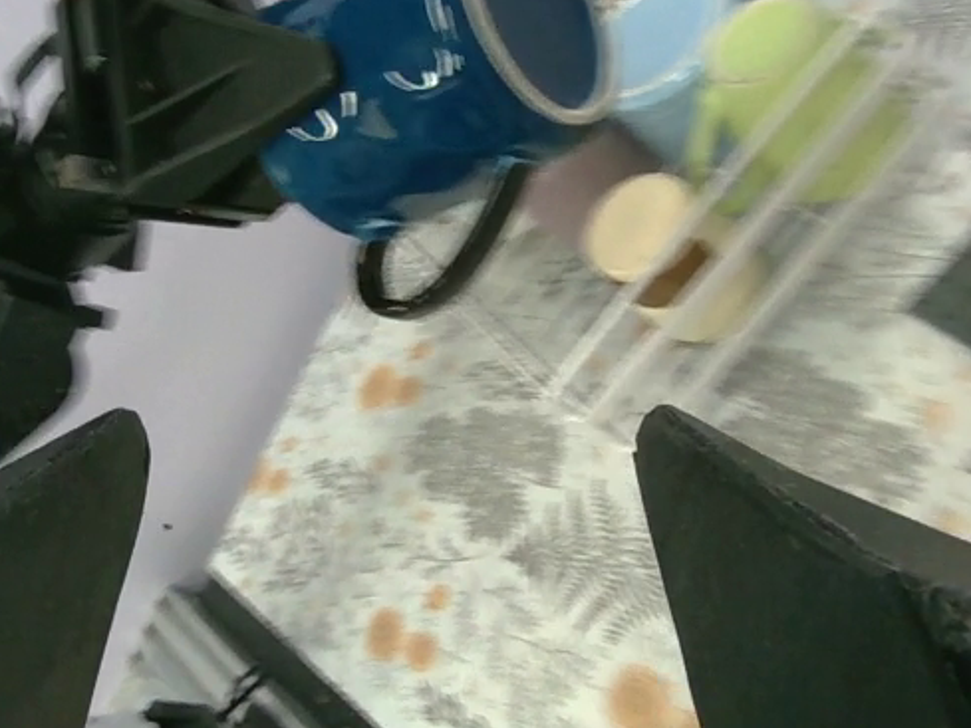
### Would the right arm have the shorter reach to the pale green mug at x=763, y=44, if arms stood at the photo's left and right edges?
yes

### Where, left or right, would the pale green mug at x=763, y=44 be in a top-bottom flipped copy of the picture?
right

